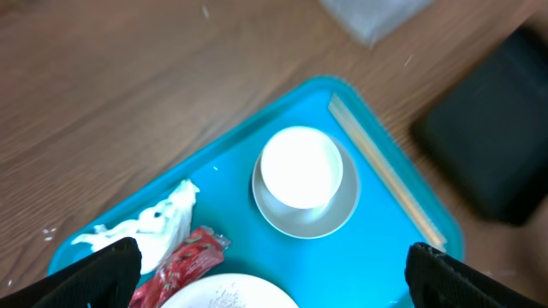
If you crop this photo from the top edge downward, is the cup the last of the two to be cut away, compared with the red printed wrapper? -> no
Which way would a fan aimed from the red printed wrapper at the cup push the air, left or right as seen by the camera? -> right
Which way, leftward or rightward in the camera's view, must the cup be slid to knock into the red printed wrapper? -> leftward
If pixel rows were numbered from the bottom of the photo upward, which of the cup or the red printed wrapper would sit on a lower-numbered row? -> the red printed wrapper
